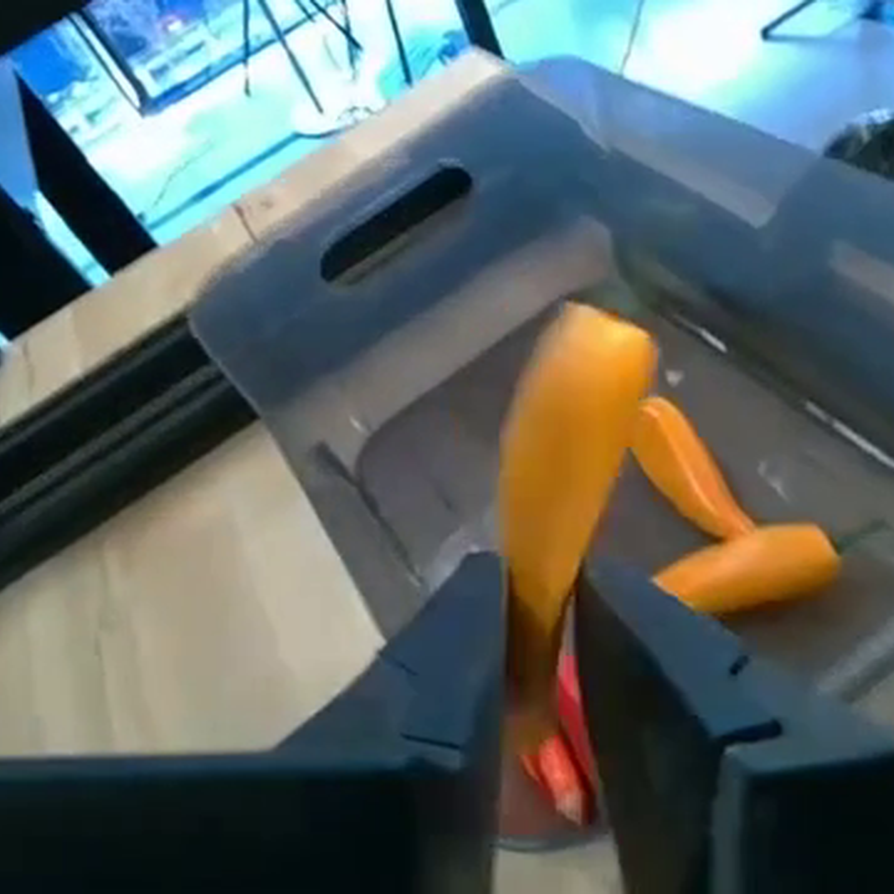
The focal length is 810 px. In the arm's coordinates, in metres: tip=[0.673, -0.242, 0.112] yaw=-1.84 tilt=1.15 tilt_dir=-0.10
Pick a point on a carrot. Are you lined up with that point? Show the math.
Carrot: pixel (564, 473)
Spot straight below the gripper: (554, 588)
Error right in the picture ≈ 0.008 m
Error up in the picture ≈ 0.001 m
Picture right, in the arm's axes = (cos(yaw), sin(yaw)) = (cos(-1.84), sin(-1.84)) = (-0.266, -0.964)
Picture up, in the arm's axes = (-sin(yaw), cos(yaw)) = (0.964, -0.266)
Move = error right × picture right + error up × picture up = 0.008 × (-0.266, -0.964) + 0.001 × (0.964, -0.266) = (-0.001, -0.008) m
New position = tip + move = (0.673, -0.242) + (-0.001, -0.008) = (0.672, -0.250) m
Length of the move = √((-0.001)² + (-0.008)²) = 0.008 m
Lined up (within 0.02 m)? 0.008 < 0.02, so yes
